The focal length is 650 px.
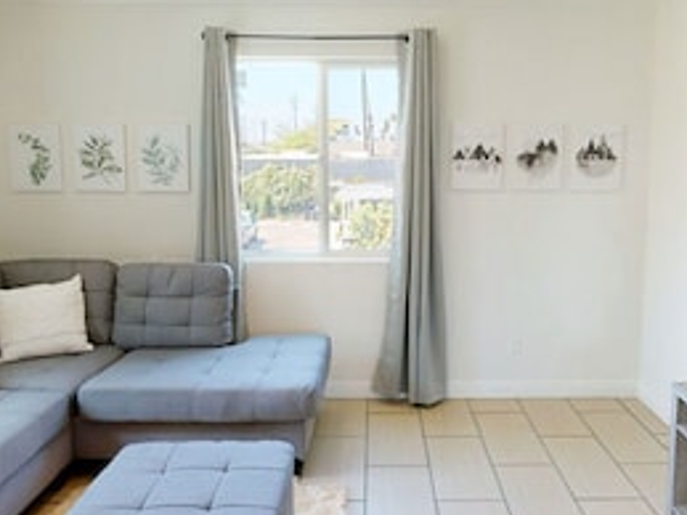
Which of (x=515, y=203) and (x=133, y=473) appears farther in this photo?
(x=515, y=203)

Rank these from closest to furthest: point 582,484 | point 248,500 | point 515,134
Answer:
point 248,500, point 582,484, point 515,134

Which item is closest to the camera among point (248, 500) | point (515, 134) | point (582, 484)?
point (248, 500)

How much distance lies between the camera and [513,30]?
3628mm

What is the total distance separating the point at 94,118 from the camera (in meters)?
3.86

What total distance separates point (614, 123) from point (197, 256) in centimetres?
253

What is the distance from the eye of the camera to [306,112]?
3843 mm

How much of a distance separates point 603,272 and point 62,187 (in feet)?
10.6

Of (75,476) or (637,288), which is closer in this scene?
(75,476)

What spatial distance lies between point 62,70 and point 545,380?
3387 millimetres

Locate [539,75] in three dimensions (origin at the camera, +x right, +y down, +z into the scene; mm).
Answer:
(1143, -1055, 3659)

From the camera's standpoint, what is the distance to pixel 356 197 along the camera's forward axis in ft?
12.9

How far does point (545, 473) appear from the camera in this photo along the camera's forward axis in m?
3.07

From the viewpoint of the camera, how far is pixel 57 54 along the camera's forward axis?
380 cm

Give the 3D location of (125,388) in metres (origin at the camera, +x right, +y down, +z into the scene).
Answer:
(-0.95, 0.57, 3.01)

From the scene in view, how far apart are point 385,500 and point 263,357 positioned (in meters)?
0.94

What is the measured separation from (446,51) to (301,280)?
1.58 meters

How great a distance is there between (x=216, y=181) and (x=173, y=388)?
125cm

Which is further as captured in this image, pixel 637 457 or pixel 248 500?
pixel 637 457

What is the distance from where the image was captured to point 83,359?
3351 mm

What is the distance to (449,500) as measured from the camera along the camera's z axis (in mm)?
2874

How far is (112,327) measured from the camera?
3617 millimetres

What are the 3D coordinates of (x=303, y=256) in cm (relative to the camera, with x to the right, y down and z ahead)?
(-22, -2, 397)
